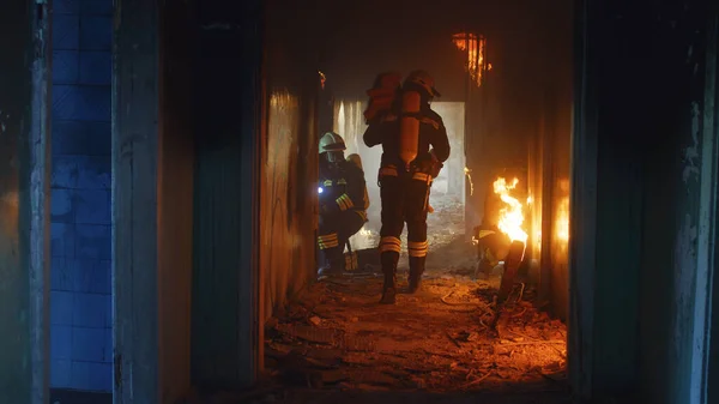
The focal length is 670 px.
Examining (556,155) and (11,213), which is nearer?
(11,213)

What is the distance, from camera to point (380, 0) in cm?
992

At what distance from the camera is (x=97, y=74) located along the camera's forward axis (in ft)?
12.9

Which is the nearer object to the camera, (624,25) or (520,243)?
(624,25)

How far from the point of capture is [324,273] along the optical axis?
905cm

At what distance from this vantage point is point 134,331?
356 centimetres

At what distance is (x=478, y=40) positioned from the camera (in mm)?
10445

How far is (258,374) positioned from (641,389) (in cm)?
230

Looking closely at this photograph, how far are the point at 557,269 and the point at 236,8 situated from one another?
3841 millimetres

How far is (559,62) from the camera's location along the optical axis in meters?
6.26

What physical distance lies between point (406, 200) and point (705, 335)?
15.3 ft

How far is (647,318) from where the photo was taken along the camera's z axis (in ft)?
12.3

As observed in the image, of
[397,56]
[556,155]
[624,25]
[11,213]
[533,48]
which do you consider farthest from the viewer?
[397,56]

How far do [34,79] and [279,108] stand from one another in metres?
3.64

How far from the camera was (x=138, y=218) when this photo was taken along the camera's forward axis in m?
3.52

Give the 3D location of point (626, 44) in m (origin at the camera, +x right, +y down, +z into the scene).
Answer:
(1.51, -0.89, 3.78)

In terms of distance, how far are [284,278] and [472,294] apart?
2315 mm

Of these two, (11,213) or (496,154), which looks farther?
(496,154)

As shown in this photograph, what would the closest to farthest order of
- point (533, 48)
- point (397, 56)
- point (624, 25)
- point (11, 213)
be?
point (11, 213) < point (624, 25) < point (533, 48) < point (397, 56)

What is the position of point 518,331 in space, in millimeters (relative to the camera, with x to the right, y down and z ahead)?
(1406, 1146, 5902)

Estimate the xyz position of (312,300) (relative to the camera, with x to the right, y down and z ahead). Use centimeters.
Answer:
(-51, 106, 720)

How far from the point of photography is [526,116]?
24.4 feet

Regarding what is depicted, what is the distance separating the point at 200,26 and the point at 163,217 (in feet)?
4.01
